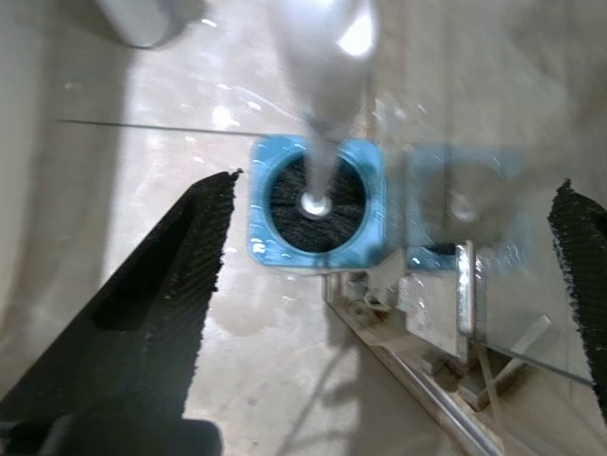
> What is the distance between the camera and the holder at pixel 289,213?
39.2 cm from the camera.
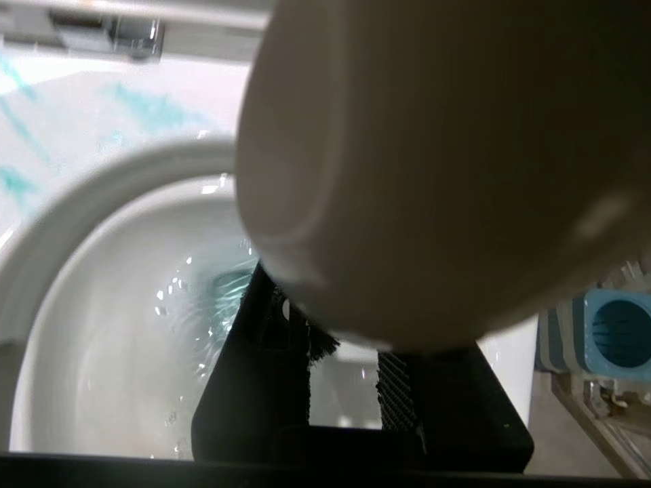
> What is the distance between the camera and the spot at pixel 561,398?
67.5 cm from the camera.
